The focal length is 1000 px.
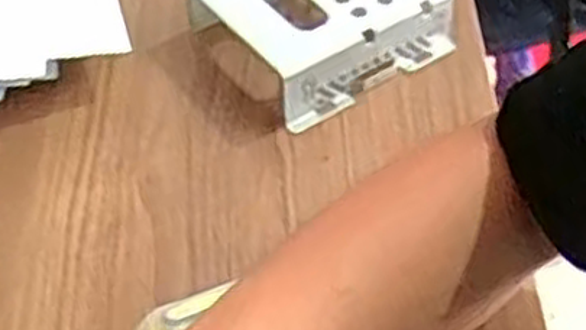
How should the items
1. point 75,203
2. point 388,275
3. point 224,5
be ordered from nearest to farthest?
point 388,275
point 75,203
point 224,5

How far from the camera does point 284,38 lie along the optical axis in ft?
1.90

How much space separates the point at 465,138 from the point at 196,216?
0.18 m

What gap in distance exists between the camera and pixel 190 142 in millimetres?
566

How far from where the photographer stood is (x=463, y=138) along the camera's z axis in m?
0.41

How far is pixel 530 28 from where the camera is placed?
100.4 cm

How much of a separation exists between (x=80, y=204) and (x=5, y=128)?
0.07 m

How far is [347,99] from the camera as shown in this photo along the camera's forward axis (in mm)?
590

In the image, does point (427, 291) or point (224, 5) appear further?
point (224, 5)

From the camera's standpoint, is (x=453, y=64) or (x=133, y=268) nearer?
(x=133, y=268)

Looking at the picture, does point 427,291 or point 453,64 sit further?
point 453,64

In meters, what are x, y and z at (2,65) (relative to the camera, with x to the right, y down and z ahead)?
(-0.356, -0.122, 1.234)

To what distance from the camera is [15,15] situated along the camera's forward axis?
1219mm

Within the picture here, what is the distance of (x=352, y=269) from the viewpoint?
353 mm

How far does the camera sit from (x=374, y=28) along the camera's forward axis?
1.910 ft

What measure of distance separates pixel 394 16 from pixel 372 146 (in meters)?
0.08

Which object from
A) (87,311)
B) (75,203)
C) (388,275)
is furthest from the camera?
(75,203)

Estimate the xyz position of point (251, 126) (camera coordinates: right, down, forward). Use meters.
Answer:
(-0.024, -0.022, 0.578)

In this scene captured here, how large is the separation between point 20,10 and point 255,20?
0.70m

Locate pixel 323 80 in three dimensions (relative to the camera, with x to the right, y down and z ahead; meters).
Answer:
(0.018, -0.049, 0.572)

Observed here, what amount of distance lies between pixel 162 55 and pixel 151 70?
0.058 ft

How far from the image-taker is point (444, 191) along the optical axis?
380 millimetres

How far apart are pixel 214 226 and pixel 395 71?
15.8cm
